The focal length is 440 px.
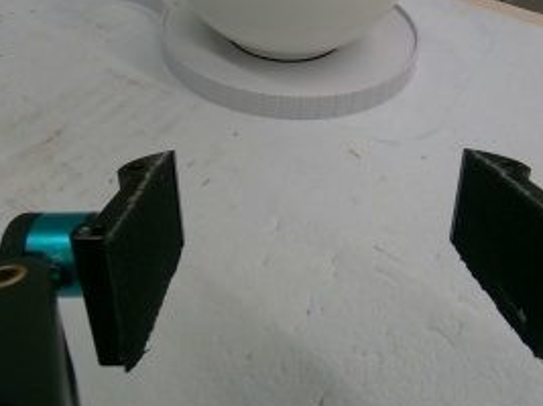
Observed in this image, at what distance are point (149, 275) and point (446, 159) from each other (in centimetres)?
18.2

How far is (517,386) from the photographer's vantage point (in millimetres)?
150

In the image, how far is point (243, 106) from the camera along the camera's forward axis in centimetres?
24.4

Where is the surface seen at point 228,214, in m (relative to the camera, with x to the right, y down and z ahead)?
(-0.019, 0.005, 0.197)

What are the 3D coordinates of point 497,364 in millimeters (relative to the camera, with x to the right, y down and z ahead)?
(81, 58, 155)

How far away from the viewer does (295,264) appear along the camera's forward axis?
0.18 m

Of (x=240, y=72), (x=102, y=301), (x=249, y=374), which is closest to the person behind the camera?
(x=102, y=301)

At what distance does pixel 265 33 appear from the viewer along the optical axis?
0.751ft

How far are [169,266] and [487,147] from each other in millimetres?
197

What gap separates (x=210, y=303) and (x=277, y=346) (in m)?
0.03

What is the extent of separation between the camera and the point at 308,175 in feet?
0.70

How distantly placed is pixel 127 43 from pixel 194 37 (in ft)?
0.17

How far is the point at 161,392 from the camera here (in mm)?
146

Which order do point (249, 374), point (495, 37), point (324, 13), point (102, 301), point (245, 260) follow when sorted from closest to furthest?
point (102, 301) < point (249, 374) < point (245, 260) < point (324, 13) < point (495, 37)

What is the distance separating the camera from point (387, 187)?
8.31 inches

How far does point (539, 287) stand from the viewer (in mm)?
80

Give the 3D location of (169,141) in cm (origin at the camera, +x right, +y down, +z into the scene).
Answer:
(-5.2, -3.2, 22.8)

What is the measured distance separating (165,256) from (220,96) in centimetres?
16.4

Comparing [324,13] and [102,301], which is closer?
[102,301]

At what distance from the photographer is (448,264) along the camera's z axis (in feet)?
0.60

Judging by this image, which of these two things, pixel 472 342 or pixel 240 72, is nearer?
pixel 472 342

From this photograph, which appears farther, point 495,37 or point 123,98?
point 495,37

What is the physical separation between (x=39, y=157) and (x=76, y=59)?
89 millimetres
